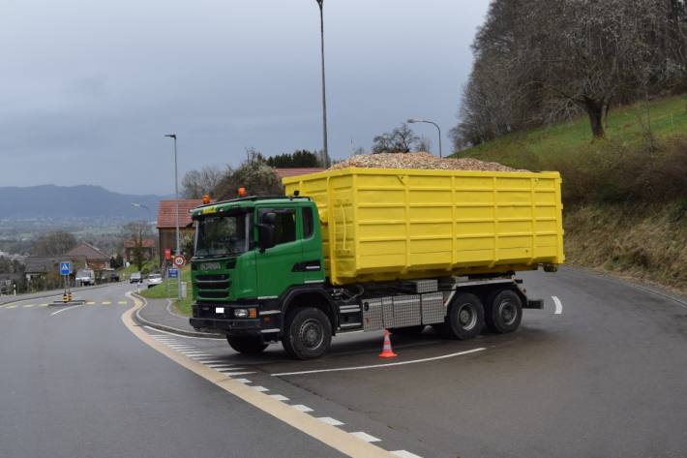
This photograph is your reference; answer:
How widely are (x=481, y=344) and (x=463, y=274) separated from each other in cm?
154

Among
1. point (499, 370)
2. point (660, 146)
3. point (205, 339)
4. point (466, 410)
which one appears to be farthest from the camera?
point (660, 146)

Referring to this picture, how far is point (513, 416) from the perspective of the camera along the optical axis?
8.22m

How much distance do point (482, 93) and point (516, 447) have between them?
7264 cm

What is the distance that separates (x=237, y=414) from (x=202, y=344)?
28.5 feet

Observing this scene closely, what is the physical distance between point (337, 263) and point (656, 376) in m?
5.67

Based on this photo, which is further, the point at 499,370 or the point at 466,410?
the point at 499,370

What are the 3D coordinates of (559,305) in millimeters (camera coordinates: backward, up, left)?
(-20047, -2080, -5885)

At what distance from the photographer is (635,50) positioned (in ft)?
118

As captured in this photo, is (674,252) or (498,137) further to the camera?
(498,137)

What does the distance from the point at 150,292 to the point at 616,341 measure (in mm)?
35463

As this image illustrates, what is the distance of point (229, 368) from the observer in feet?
41.6

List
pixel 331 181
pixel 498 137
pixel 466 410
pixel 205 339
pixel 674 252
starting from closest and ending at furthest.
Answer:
pixel 466 410 < pixel 331 181 < pixel 205 339 < pixel 674 252 < pixel 498 137

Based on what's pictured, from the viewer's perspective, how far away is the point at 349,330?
13.6 m

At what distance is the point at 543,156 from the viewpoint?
120ft

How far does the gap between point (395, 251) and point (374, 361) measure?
209 cm

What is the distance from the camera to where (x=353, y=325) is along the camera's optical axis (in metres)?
13.6

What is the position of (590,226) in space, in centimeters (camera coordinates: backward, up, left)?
(-3120, 12, -1047)

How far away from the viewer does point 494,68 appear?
176 ft

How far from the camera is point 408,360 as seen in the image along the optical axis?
1281 cm

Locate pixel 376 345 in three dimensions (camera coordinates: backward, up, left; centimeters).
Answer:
(-1519, -239, -69)

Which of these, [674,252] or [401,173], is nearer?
[401,173]

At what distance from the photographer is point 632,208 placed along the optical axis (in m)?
29.4
